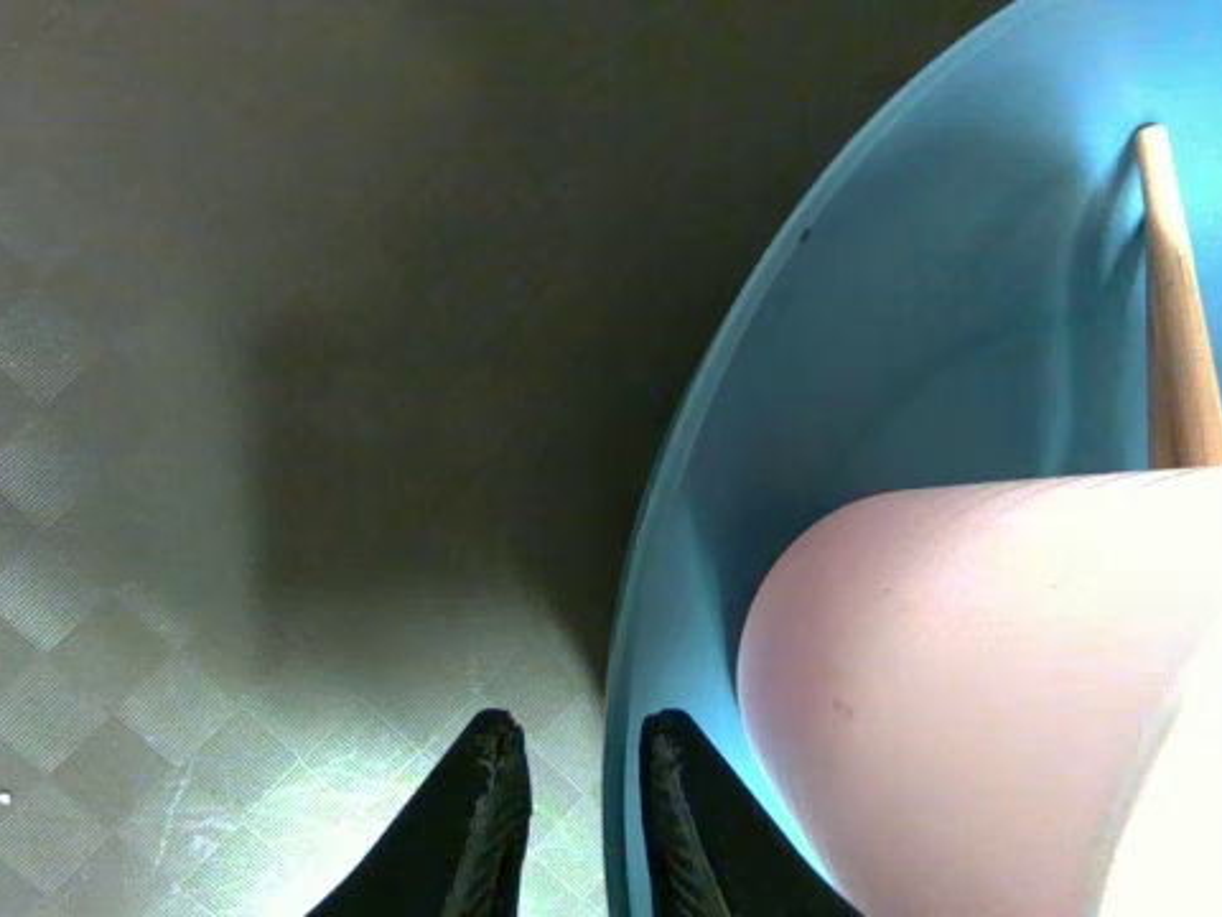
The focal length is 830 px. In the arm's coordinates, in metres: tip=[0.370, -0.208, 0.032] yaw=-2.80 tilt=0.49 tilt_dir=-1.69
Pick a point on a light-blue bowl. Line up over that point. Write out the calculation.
Light-blue bowl: pixel (927, 357)
Spot straight below the gripper: (515, 668)
Error right in the picture: about 0.063 m
Error up in the picture: about 0.050 m
Picture right, in the arm's axes = (cos(yaw), sin(yaw)) = (cos(-2.80), sin(-2.80)) = (-0.942, -0.335)
Picture up, in the arm's axes = (-sin(yaw), cos(yaw)) = (0.335, -0.942)
Move = error right * picture right + error up * picture up = 0.063 * (-0.942, -0.335) + 0.050 * (0.335, -0.942) = (-0.043, -0.068) m
Target = tip + move = (0.370, -0.208) + (-0.043, -0.068) = (0.327, -0.276) m
Distance to move = sqrt((-0.043)^2 + (-0.068)^2) = 0.080 m
Lined up before moving (within 0.02 m)? 0.080 >= 0.02, so no
